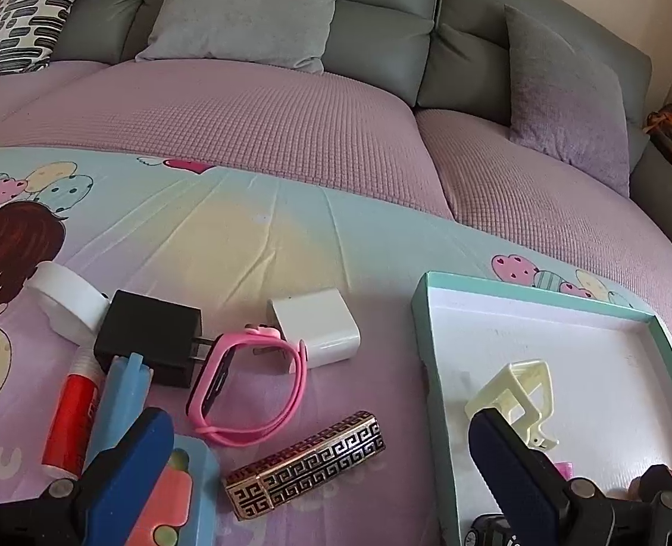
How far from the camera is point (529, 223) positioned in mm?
439

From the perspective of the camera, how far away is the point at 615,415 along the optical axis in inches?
8.38

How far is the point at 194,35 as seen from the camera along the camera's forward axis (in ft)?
1.953

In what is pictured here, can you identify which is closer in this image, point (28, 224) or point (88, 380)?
point (88, 380)

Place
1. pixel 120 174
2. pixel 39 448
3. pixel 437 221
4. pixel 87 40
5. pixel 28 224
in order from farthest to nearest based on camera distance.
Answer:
pixel 87 40, pixel 437 221, pixel 120 174, pixel 28 224, pixel 39 448

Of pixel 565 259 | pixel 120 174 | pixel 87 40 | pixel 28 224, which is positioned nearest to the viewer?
pixel 28 224

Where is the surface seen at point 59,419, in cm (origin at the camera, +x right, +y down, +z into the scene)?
(-12.7, 6.4, 12.3)

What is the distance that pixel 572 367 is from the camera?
0.239 metres

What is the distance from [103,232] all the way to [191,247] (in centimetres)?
7.4

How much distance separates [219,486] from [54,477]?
88mm

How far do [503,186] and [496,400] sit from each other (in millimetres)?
395

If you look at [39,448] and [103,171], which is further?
[103,171]

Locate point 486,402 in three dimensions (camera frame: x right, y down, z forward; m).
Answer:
(0.083, 0.069, 0.179)

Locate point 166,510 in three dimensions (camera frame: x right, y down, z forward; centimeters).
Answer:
(-7.0, 9.7, 11.6)

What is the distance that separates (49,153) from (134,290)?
26.7 centimetres

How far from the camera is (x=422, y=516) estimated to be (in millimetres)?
151

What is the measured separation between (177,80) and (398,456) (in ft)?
2.036

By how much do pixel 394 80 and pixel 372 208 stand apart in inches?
24.32

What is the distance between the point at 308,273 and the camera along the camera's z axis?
0.828 feet

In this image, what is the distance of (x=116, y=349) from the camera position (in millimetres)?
153

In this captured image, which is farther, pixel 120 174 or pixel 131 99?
pixel 131 99

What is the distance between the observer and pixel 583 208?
0.506m

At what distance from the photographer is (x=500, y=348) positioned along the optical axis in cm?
23.9
